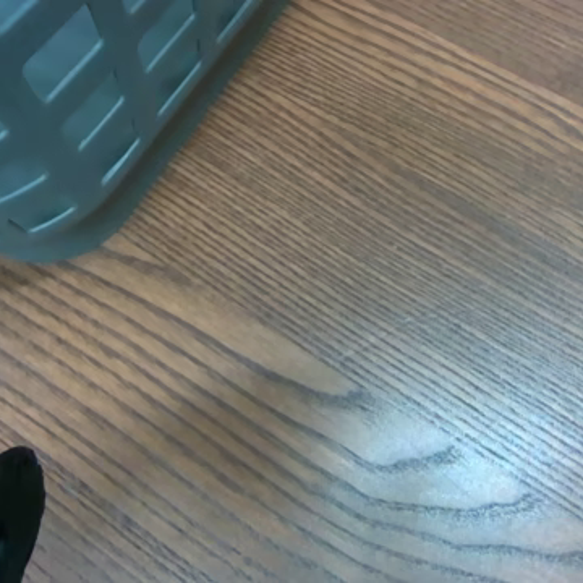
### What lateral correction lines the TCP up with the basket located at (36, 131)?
0.067 meters to the left

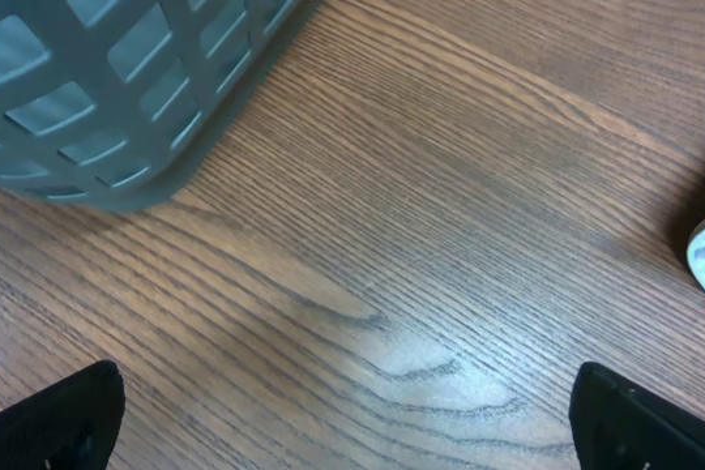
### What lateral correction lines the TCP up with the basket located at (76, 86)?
0.073 meters to the left

